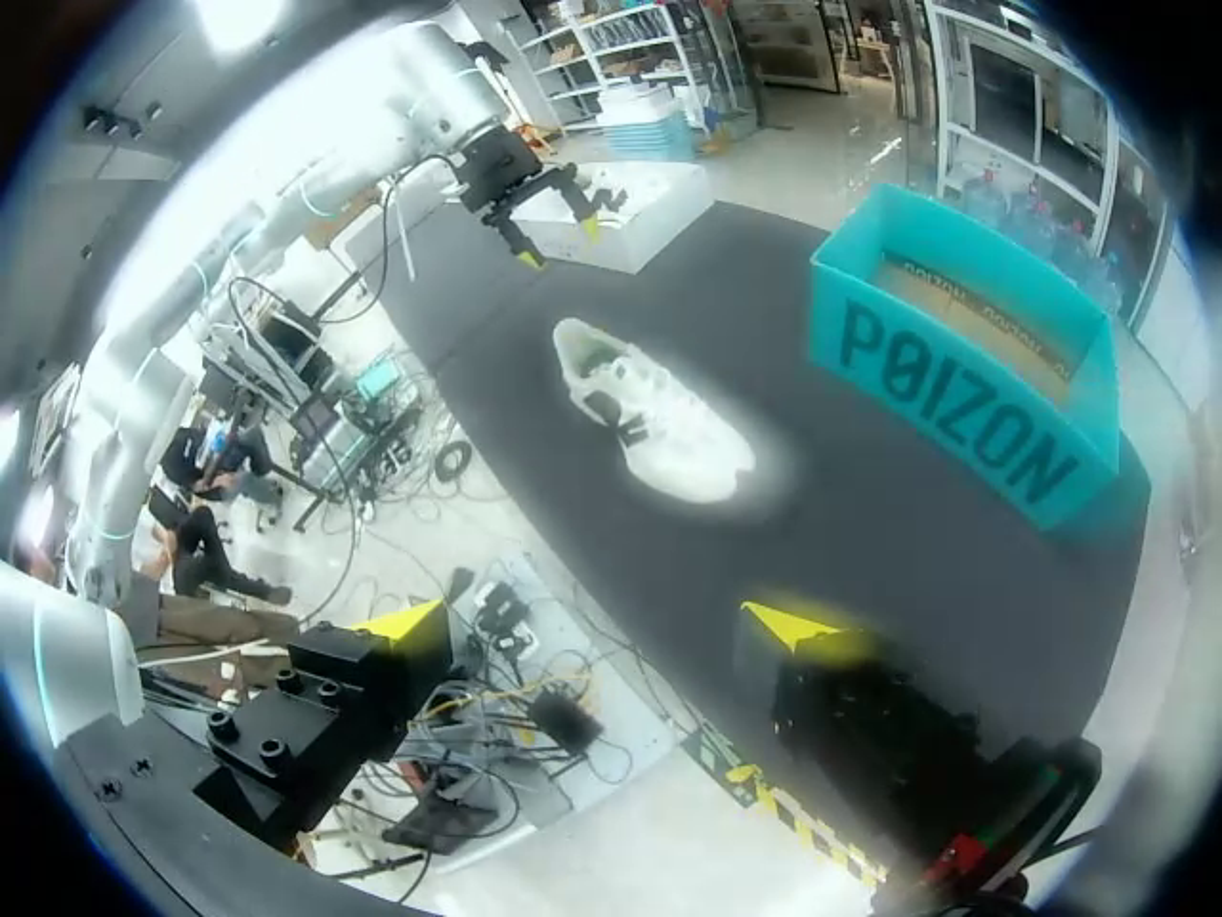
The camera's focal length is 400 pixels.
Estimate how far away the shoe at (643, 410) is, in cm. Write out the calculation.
Real span: about 9.5 cm
Edges: (618, 438), (676, 376)
Apparent span = sqrt((676 - 618)^2 + (438 - 376)^2) = 85 px
Distance from the camera = focal length * real span / apparent span = 400 * 9.5 / 85 = 44.7 cm
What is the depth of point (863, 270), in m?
0.445
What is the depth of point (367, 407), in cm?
198.9
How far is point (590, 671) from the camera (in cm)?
100.0
